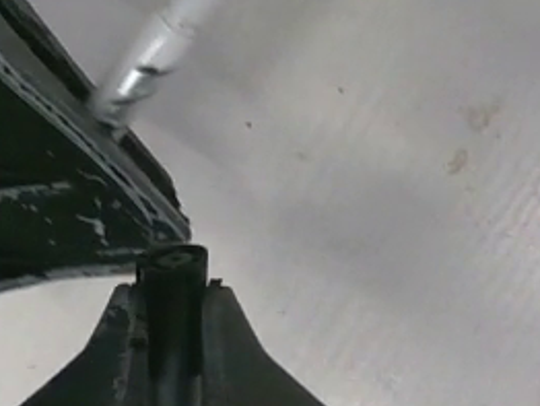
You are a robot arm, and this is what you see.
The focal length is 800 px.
Prompt: dist the spot at pixel <481, 293> to the spot at pixel <73, 392>? (Unit: millimetres) Return JSON.
Response: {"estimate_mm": 150}

Prompt: From the camera's point of view, which is nearer: the spot at pixel <182, 79> or the spot at pixel <73, 392>? Return JSON.
Response: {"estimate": "spot at pixel <73, 392>"}

Prompt: how far is it the spot at pixel <182, 79> to the spot at pixel <413, 367>
(Unit: millimetres) Return JSON.
Response: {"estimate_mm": 104}

Prompt: Let me know whether the spot at pixel <479, 246> is farther from the camera than 90 millimetres. Return JSON.
Response: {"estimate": true}

Prompt: How far off is the spot at pixel <1, 48> from whoever took this picture? (Unit: millimetres) Return JSON.
Response: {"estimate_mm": 126}

Prompt: How far apart, point to point, are the spot at pixel <1, 48> and the spot at pixel <264, 36>? (Unit: millimetres) Return JSON.
Response: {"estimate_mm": 110}

Prompt: Is the spot at pixel <481, 293> nearer than 100 millimetres to the camera or not? Return JSON.
Response: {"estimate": false}

Prompt: Please tell me the depth of the spot at pixel <413, 367> as seen from the camera. (Unit: millimetres) Return JSON.
Response: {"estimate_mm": 225}

